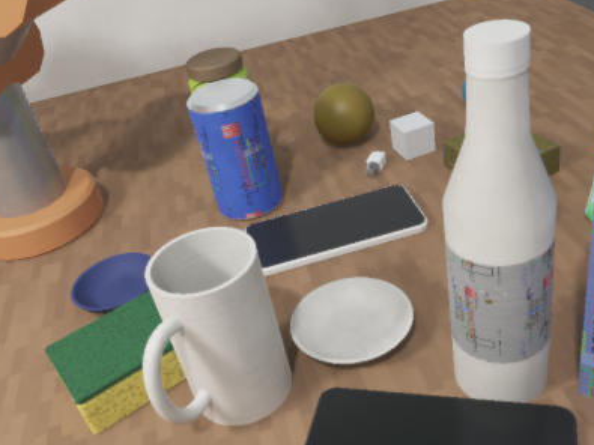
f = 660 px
distance to the ball located at <343, 113> minus distance to the bowl located at <112, 283>:
9.6 centimetres.
the sponge located at <113, 363> depth value:
45.9 centimetres.
the can located at <236, 148> camera depth:
59.9 centimetres.
range the ball located at <343, 113> to pixel <134, 402>:
36.8 centimetres.
